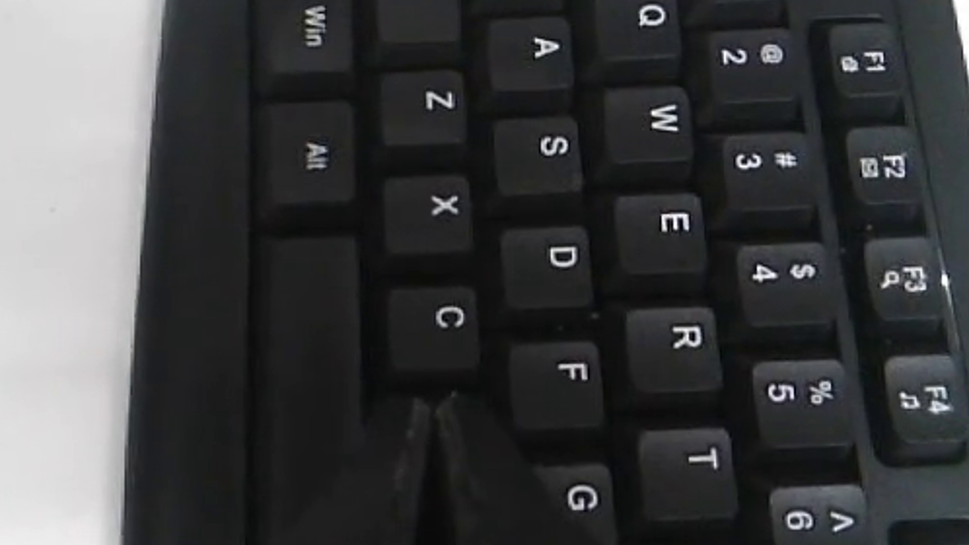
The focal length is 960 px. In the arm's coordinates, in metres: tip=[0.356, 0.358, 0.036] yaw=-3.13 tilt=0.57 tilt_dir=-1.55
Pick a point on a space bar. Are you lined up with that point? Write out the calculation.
Space bar: pixel (308, 384)
Spot straight below the gripper: (425, 504)
Offset right in the image ≈ -0.019 m
Offset up in the image ≈ 0.017 m
Image right, in the arm's axes = (cos(yaw), sin(yaw)) = (cos(-3.13), sin(-3.13)) = (-1.000, -0.012)
Image up, in the arm's axes = (-sin(yaw), cos(yaw)) = (0.012, -1.000)
Move = offset right · image right + offset up · image up = -0.019 · (-1.000, -0.012) + 0.017 · (0.012, -1.000) = (0.019, -0.017) m
Target = tip + move = (0.356, 0.358) + (0.019, -0.017) = (0.375, 0.341) m
Distance to move = √(0.019² + (-0.017)²) = 0.025 m
Lined up (within 0.02 m)? 0.025 ≥ 0.02, so no
